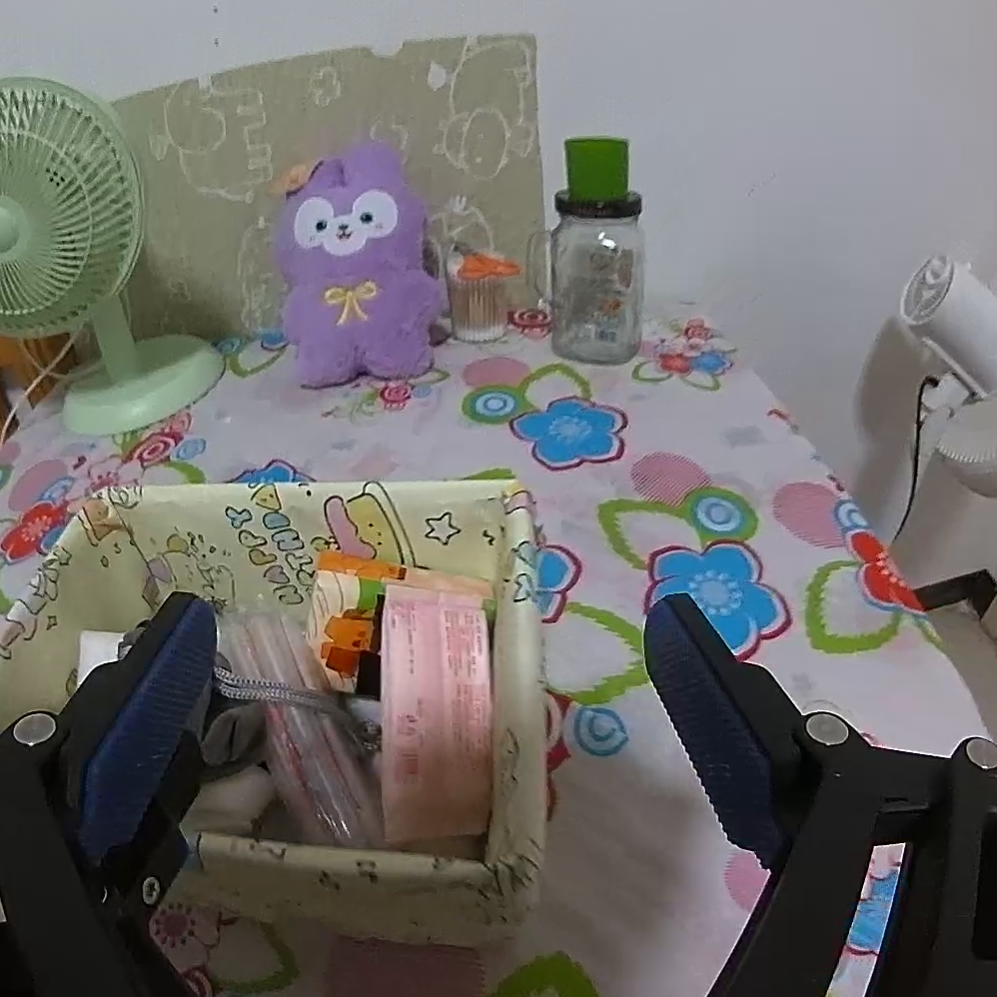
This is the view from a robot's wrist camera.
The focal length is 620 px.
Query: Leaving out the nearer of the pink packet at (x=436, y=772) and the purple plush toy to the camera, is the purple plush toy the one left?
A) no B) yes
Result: B
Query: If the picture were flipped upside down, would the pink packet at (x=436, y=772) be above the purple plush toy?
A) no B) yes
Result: B
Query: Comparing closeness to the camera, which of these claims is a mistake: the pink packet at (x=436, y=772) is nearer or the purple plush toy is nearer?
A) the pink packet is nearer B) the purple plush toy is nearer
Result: B
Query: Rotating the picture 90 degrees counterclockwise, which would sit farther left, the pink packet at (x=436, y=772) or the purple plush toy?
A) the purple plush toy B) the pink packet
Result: A
